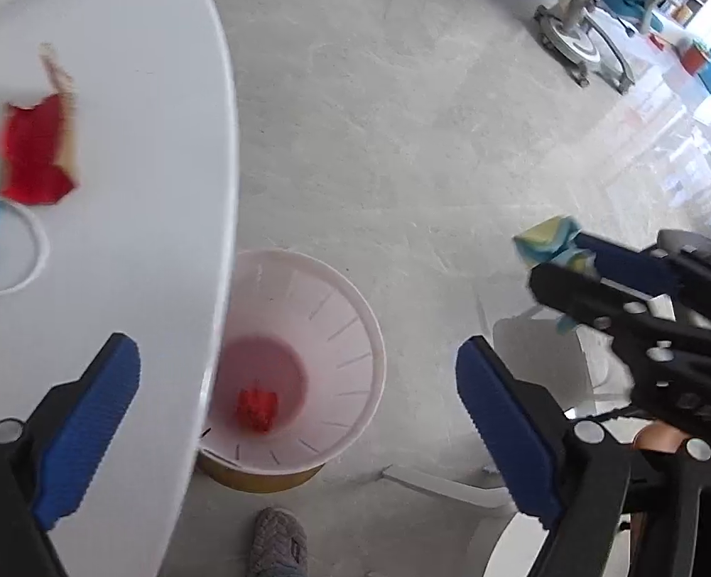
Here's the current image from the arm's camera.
<question>does pixel column 420, row 174 exceed 1.6 meters in distance from the camera
Yes or no?</question>
<answer>No</answer>
<question>How far is pixel column 211, row 546 from me, looking through this camera?</question>
<answer>0.80 meters</answer>
<question>Need depth of pixel column 122, row 161 from the camera.</question>
<answer>0.24 meters</answer>
<question>dist pixel column 211, row 546 to pixel column 250, row 88?</question>
<answer>1.25 meters</answer>
<question>the depth at pixel column 327, row 138?</question>
<answer>1.22 meters</answer>
<question>Is pixel column 286, row 38 farther from the camera than pixel column 621, row 411, or is it the other way around?</question>
<answer>Pixel column 286, row 38</answer>
<question>How far is pixel column 420, row 174 away from pixel column 286, row 38?</question>
<answer>0.67 meters</answer>
